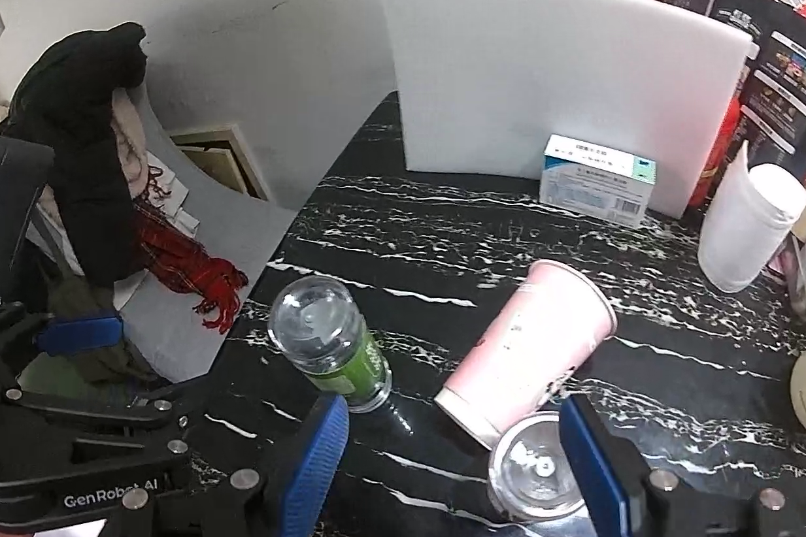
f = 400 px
Prompt: Width across the pink paper cup at column 558, row 315, please. Measure in centimeters. Use a full sentence.
Response: The width across the pink paper cup at column 558, row 315 works out to 7.1 centimetres.

Prompt: Compute the depth of the pink paper cup at column 558, row 315 in camera coordinates. Measure in centimeters. Use a full sentence.
Response: From the lens, the pink paper cup at column 558, row 315 is about 29.1 centimetres away.

Prompt: What would a ruler say the pink paper cup at column 558, row 315 is, lengthwise? Measure in centimeters. Use a full sentence.
Response: The overall length of the pink paper cup at column 558, row 315 works out to 14.4 centimetres.

